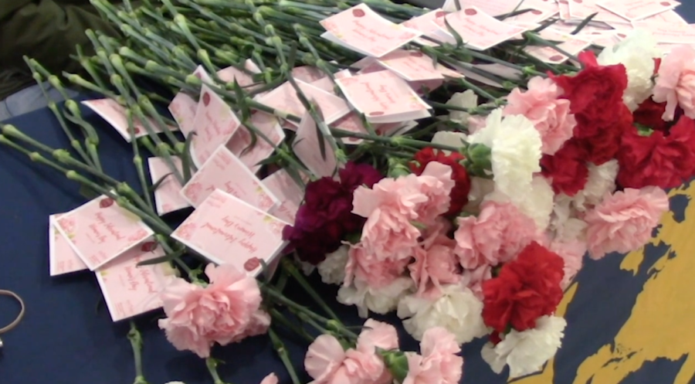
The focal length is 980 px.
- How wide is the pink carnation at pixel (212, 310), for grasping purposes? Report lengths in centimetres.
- Approximately 7.1cm
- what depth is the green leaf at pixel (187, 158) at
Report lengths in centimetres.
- Approximately 79.5cm
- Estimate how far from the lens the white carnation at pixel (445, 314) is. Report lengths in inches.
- Approximately 26.7in
